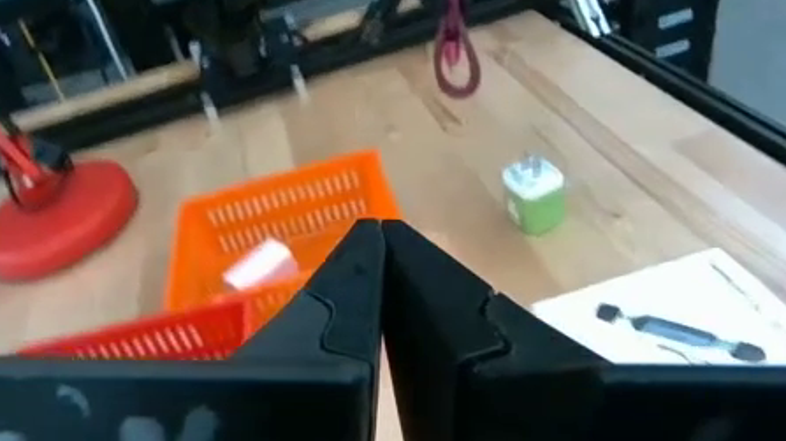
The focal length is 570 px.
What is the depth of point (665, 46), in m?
0.731
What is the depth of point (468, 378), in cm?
6.3
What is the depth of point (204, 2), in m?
0.593
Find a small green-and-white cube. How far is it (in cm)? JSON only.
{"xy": [533, 194], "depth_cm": 37.6}
